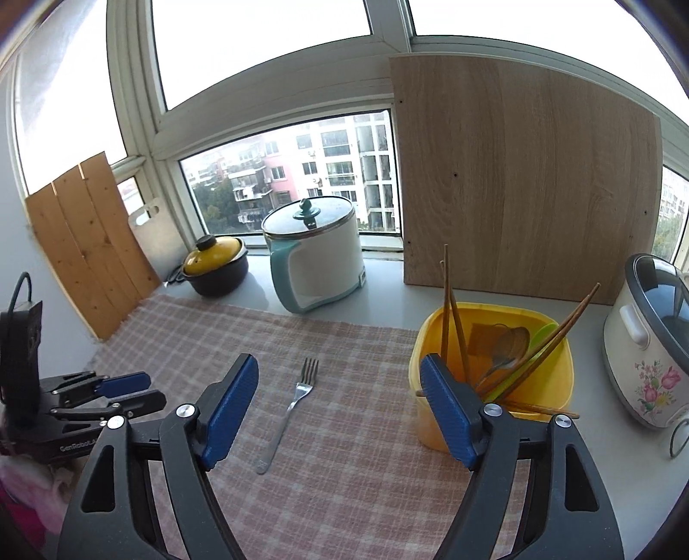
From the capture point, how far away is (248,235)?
2.458 feet

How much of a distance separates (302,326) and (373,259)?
0.231m

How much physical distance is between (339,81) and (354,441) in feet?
1.805

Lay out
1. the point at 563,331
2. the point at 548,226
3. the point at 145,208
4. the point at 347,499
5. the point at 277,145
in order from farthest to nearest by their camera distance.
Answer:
the point at 145,208, the point at 277,145, the point at 548,226, the point at 347,499, the point at 563,331

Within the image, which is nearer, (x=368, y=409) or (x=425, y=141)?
(x=368, y=409)

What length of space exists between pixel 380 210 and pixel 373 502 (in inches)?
21.62

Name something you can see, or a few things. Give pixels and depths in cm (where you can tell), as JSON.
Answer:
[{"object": "flowered rice cooker", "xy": [650, 340]}, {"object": "wooden board", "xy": [526, 181], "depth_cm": 31.8}]

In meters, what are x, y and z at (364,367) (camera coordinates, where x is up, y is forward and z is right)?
(-0.114, 0.363, 0.035)

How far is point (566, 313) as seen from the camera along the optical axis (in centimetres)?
35.2

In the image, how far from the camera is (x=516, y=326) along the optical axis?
8.63 inches

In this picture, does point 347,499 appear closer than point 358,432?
Yes

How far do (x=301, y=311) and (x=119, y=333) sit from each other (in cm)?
52.7

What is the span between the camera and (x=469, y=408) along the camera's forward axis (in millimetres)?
76

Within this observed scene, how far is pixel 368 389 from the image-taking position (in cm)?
33.4

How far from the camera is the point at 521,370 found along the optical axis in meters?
0.205

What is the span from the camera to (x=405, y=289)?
1.591ft

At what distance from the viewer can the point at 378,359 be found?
36.8 cm

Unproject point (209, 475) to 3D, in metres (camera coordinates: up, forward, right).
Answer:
(-0.247, 0.249, -0.171)
